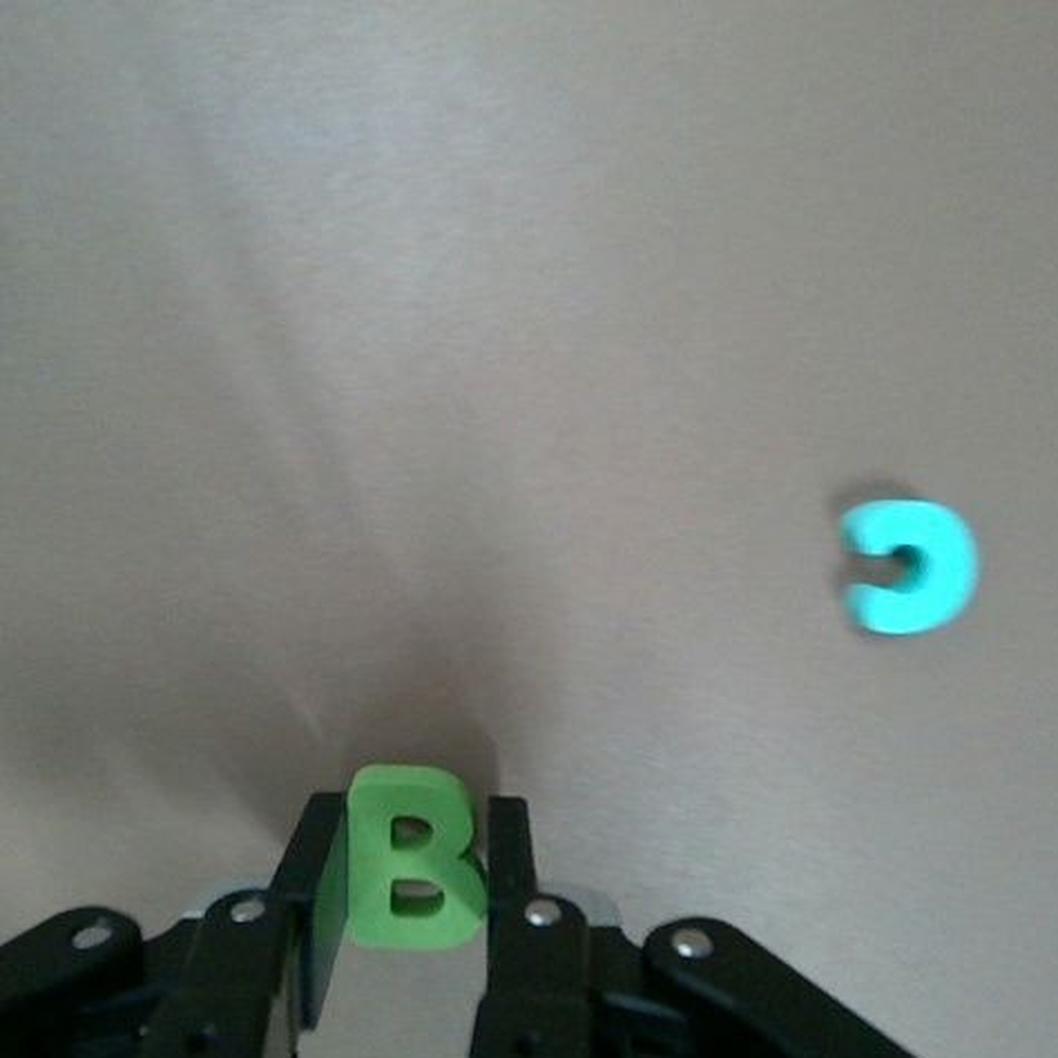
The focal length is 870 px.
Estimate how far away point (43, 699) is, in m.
0.156
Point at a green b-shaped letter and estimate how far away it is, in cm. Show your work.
Position in the image: (411, 820)
Edges: (417, 766), (417, 949)
Size in pixels = 949 - 766 = 183 px
True size: about 3.3 cm
Distance = focal length * true size / size in pixels = 870 * 3.3 / 183 = 15.7 cm
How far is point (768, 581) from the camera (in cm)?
16.4
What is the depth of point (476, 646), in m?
0.162
